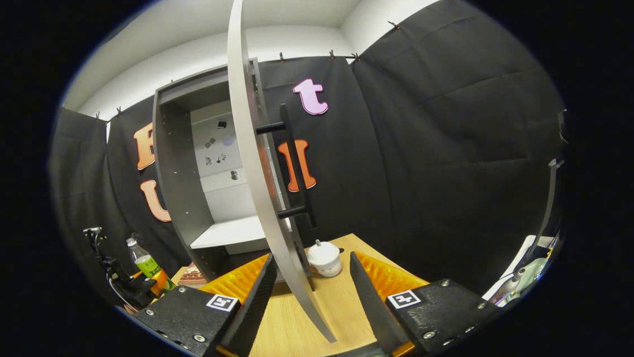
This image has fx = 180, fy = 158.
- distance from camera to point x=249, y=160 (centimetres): 11
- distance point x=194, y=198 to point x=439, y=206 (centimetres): 96
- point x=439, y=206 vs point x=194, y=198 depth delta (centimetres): 17
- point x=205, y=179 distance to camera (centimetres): 56
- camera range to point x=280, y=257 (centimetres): 12
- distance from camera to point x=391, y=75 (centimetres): 66
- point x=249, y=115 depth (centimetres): 11
